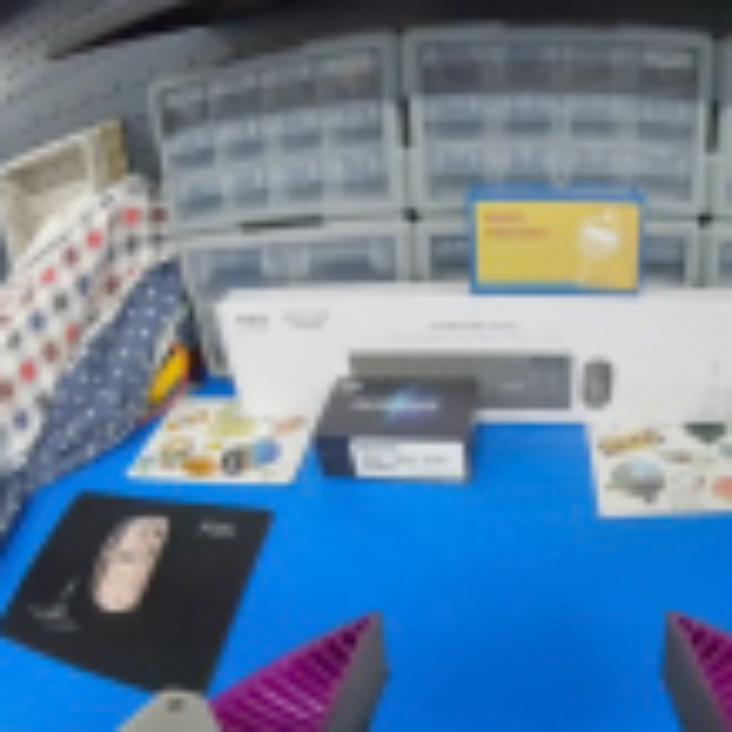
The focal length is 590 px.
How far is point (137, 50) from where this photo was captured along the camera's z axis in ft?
2.362

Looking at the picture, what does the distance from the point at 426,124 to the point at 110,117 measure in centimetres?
55.0

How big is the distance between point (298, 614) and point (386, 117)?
0.444 meters

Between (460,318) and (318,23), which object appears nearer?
(460,318)

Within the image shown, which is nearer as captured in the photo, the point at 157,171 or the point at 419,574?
the point at 419,574

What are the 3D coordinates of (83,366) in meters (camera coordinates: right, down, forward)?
(-0.337, -0.004, 0.632)

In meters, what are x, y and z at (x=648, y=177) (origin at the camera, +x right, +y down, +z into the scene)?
(0.257, -0.183, 0.490)

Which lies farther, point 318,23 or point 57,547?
point 318,23

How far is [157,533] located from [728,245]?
2.033 ft

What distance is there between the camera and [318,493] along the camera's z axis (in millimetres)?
550

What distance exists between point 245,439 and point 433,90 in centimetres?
40.8

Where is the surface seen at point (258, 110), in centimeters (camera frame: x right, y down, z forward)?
(-12.3, -26.0, 56.2)

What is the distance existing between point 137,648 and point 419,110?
0.530 metres

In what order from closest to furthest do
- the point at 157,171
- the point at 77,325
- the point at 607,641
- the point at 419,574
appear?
the point at 607,641 → the point at 419,574 → the point at 77,325 → the point at 157,171

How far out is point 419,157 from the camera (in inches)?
21.38

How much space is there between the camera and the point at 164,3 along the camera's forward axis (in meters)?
0.385

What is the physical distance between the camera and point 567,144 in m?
0.500

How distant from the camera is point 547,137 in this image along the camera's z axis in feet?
1.649

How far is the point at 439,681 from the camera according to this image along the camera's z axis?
0.357 meters

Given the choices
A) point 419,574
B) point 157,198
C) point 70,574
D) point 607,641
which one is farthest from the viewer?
point 157,198

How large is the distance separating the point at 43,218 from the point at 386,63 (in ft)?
2.291

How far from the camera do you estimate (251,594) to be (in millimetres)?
454

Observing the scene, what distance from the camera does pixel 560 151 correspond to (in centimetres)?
50.5
